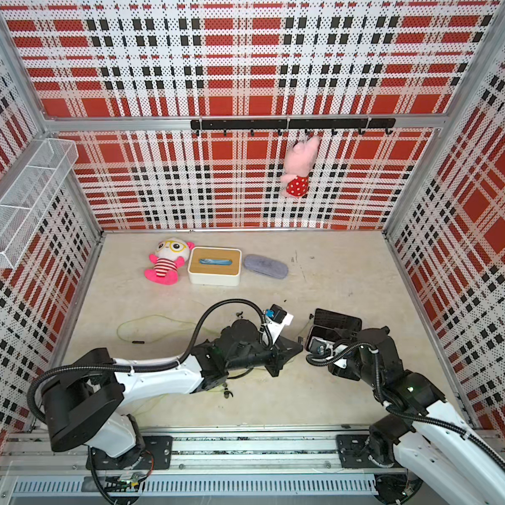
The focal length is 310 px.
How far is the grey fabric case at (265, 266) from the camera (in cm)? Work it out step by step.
Edge pixels: (243, 260), (287, 273)
Physical span ~ 15.8 cm
Apparent span = sqrt((287 - 243)**2 + (273 - 260)**2) = 46 px
Distance = focal length * physical span / apparent span = 310 * 15.8 / 46 = 106.5 cm
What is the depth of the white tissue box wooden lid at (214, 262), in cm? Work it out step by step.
Edge pixels: (188, 262), (241, 262)
Physical span ~ 18.5 cm
Apparent span = 241 - 188 = 53 px
Distance = focal length * physical span / apparent span = 310 * 18.5 / 53 = 108.2 cm
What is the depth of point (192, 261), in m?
1.066
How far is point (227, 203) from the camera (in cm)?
119.8
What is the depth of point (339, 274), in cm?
110.4
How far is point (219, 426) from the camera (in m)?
0.807
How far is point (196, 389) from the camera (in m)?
0.593
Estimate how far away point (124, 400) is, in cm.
43.7
